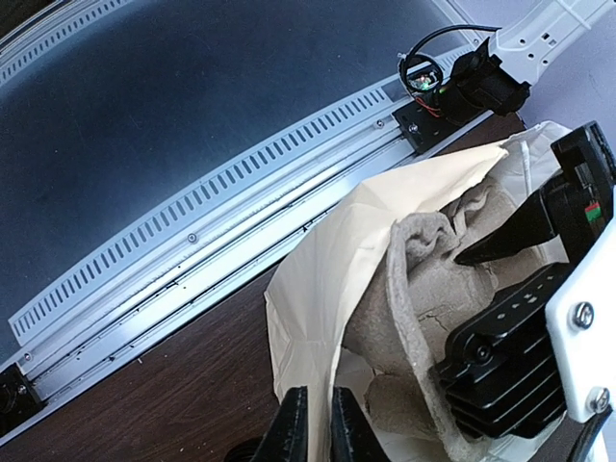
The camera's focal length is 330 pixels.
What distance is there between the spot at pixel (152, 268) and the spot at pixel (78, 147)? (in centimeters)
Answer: Estimated: 18.5 cm.
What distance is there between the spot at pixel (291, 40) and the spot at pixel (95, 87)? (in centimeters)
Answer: Estimated: 27.7 cm.
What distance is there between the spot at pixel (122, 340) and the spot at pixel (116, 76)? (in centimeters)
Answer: Estimated: 33.4 cm.
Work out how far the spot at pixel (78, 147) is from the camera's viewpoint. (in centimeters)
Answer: Somewhere near 32.7 cm.
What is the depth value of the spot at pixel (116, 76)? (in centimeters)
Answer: Depth: 34.8 cm.
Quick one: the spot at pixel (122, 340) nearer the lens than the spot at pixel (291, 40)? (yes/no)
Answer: Yes.
